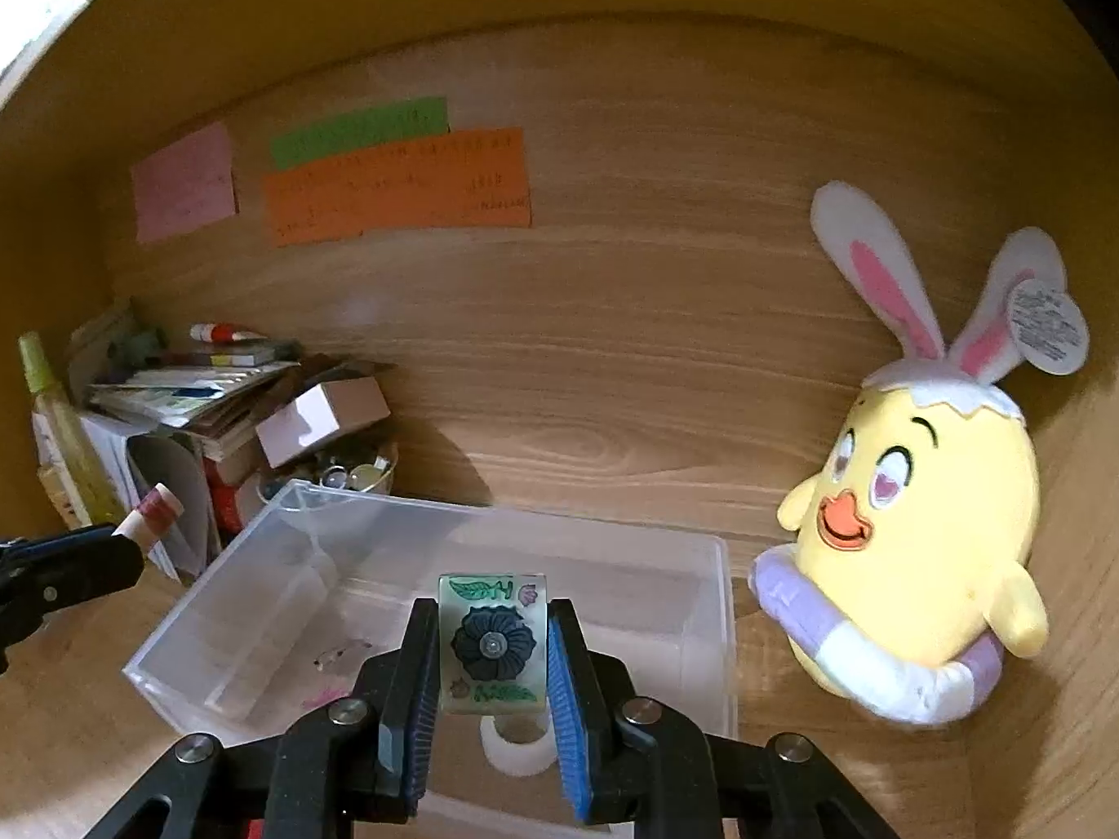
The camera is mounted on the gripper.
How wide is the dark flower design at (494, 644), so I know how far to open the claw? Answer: ~20 millimetres
